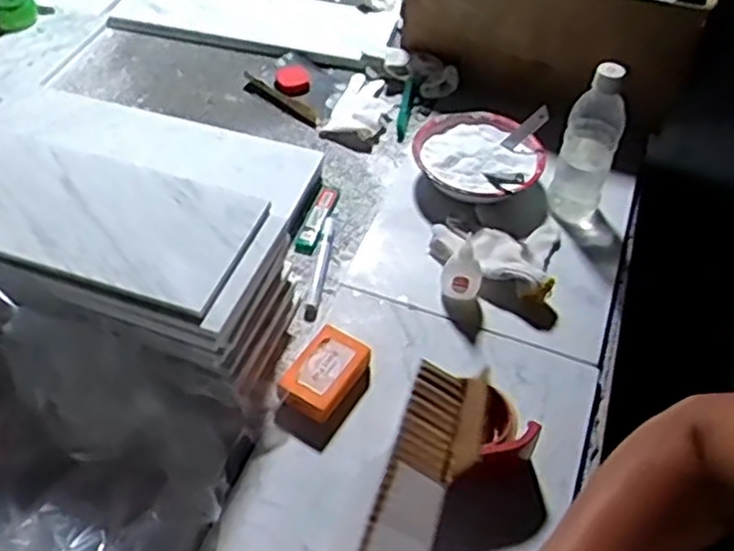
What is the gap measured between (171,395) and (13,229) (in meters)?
0.215

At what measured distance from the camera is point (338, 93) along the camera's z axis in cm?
114.0

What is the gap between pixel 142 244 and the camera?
2.312 feet

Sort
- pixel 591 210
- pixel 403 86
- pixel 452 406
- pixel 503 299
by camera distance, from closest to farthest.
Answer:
pixel 452 406 → pixel 503 299 → pixel 591 210 → pixel 403 86

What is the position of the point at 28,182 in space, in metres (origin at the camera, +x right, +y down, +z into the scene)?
(-0.338, -0.093, 0.754)

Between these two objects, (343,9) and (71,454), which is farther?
(343,9)

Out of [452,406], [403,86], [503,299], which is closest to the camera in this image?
[452,406]

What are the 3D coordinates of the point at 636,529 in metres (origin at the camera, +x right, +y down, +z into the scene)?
(0.149, 0.141, 0.418)

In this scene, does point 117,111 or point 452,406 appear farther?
point 117,111

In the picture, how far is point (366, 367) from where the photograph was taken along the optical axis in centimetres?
80.1

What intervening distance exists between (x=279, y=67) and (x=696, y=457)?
89.8cm

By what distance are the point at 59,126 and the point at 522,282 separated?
0.640 meters

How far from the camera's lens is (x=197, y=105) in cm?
112.2

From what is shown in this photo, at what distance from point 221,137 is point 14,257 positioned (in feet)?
1.244

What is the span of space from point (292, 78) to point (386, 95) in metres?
0.142

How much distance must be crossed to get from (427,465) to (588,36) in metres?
0.751

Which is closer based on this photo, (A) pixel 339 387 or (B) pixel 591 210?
(A) pixel 339 387

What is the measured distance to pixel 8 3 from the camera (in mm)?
1189

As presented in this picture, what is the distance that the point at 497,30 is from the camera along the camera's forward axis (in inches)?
39.57

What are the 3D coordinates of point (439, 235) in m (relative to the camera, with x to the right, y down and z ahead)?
(0.087, -0.049, 0.911)

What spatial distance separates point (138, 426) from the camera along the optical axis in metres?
0.699

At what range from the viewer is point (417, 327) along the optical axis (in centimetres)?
84.2

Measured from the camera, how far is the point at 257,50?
1.184 metres
